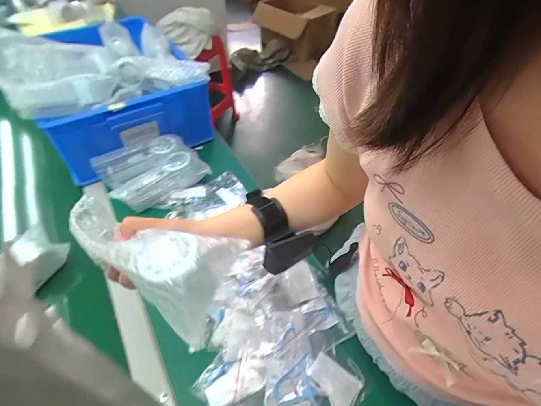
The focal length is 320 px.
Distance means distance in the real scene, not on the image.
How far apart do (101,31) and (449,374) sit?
829 millimetres

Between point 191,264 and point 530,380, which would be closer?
point 530,380

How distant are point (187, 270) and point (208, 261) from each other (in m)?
0.020

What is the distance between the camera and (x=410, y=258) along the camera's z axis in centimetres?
23.3

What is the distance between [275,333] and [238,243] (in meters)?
0.211

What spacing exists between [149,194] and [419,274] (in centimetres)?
53.9

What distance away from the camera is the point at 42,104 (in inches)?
22.88

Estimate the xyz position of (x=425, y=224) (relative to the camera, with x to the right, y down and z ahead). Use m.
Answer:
(0.102, 0.014, 0.212)

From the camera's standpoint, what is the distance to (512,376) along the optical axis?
19.6cm

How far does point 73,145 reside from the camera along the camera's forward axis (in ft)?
2.067

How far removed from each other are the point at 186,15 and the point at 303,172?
67.41 inches

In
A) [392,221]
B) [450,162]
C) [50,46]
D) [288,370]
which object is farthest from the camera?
[50,46]

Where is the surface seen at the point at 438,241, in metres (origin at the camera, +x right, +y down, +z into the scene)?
(0.109, 0.025, 0.208)

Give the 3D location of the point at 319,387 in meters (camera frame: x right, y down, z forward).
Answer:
(0.066, 0.251, 0.435)

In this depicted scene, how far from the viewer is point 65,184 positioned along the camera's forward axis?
70.1 cm

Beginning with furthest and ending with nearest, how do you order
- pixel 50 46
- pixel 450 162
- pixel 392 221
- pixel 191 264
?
pixel 50 46, pixel 191 264, pixel 392 221, pixel 450 162

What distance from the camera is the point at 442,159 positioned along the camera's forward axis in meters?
0.180

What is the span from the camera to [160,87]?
0.705 m

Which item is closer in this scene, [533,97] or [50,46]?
[533,97]

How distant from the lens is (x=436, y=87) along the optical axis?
152 mm

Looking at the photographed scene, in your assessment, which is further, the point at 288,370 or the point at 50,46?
the point at 50,46

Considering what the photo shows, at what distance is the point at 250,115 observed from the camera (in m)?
2.281

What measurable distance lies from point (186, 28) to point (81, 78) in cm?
132.4
